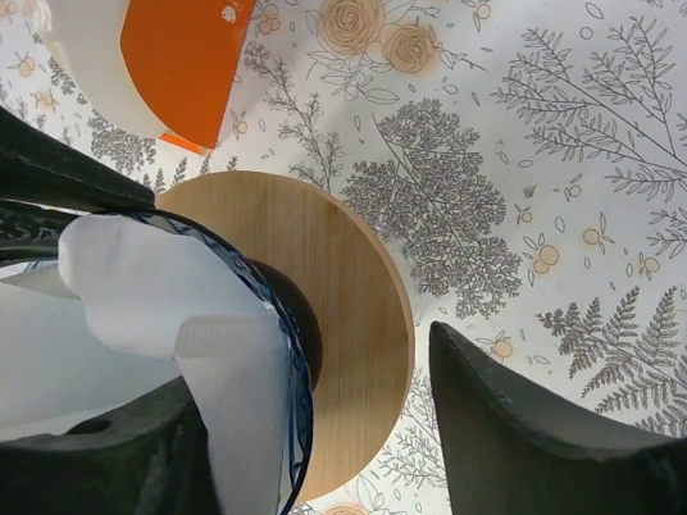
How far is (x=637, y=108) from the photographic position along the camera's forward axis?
0.26 meters

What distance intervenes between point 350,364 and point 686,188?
211mm

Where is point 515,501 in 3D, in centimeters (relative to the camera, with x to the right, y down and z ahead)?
(2.5, 3.5, 7.1)

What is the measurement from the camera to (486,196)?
28.6 cm

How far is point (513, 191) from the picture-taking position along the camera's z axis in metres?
0.28

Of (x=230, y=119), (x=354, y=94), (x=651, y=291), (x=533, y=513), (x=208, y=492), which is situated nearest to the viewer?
(x=533, y=513)

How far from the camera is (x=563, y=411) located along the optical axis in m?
0.08

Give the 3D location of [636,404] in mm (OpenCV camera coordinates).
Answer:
(163, 82, 272)

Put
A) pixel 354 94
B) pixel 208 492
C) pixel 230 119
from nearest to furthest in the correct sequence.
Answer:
1. pixel 208 492
2. pixel 354 94
3. pixel 230 119

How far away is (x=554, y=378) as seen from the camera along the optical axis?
28.4cm

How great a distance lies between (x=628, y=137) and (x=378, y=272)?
0.614 ft

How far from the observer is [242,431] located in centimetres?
9.8

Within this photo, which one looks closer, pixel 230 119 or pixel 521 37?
pixel 521 37

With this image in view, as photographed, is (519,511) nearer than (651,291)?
Yes

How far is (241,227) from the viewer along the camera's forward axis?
170 millimetres

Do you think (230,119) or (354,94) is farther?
(230,119)

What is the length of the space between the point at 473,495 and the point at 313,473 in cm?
8.9

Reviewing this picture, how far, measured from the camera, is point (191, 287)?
0.12 meters

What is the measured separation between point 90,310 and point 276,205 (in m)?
0.07

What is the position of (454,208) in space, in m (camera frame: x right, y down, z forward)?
(0.064, -0.029, 0.291)

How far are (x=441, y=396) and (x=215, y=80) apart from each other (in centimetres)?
25.4

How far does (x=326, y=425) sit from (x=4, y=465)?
13.4cm

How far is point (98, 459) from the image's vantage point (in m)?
0.05
